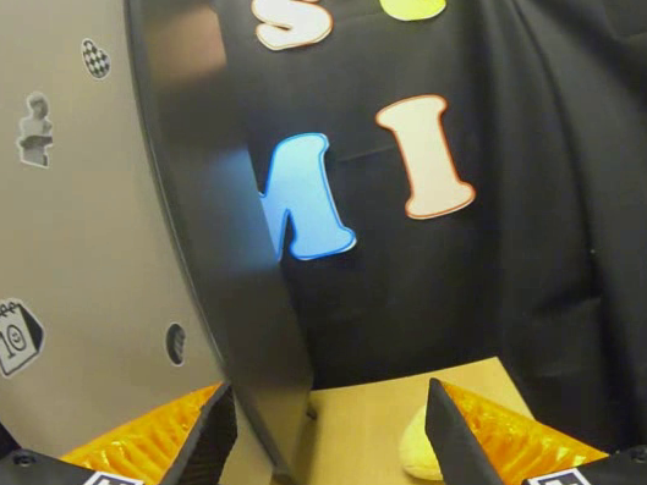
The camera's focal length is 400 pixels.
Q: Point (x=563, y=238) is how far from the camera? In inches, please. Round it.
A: Maybe 28 in.
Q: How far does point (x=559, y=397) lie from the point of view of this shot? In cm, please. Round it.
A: Estimated at 75 cm.
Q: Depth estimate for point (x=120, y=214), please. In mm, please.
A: Somewhere near 294 mm.
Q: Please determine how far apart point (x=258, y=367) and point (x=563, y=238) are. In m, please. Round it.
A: 0.66 m
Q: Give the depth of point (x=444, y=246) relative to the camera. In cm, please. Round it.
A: Depth: 84 cm.
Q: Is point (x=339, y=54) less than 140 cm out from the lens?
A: yep
